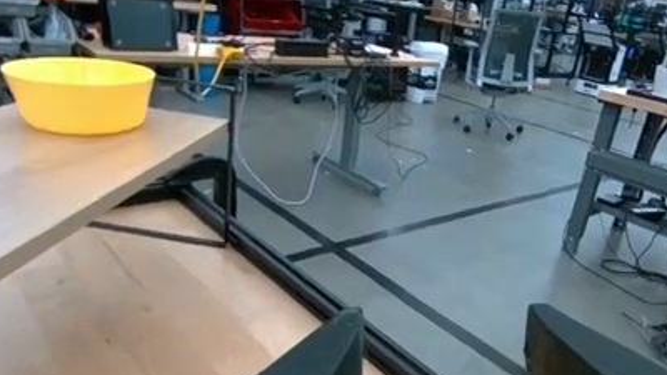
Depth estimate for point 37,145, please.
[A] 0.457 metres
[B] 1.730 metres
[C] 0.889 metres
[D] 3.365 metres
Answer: [A]
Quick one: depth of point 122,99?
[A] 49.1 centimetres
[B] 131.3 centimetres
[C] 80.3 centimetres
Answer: [A]
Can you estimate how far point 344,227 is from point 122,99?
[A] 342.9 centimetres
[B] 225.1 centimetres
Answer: [B]
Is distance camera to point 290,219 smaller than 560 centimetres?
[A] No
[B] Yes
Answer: [B]
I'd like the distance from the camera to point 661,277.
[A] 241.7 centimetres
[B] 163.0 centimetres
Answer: [A]
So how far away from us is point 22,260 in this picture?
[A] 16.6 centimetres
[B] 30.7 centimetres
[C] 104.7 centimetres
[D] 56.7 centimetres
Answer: [B]
